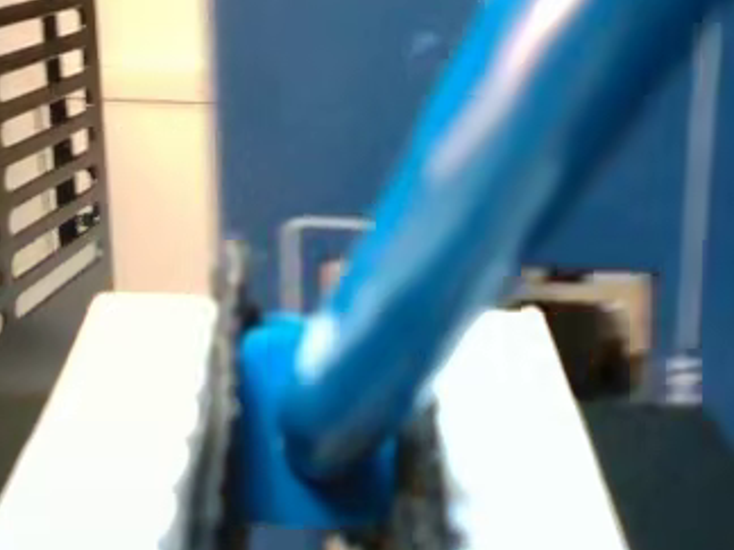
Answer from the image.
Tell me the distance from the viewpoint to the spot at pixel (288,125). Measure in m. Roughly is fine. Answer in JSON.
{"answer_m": 0.11}

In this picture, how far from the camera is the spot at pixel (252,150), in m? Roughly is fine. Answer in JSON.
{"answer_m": 0.11}

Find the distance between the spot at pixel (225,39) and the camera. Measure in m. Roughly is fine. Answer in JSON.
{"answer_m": 0.11}

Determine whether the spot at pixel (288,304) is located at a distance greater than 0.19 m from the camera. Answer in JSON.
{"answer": false}

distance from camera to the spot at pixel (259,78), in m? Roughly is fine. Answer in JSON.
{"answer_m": 0.11}

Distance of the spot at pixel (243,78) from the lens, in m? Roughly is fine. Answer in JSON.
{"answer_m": 0.11}

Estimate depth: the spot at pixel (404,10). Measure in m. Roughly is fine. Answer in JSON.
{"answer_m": 0.11}

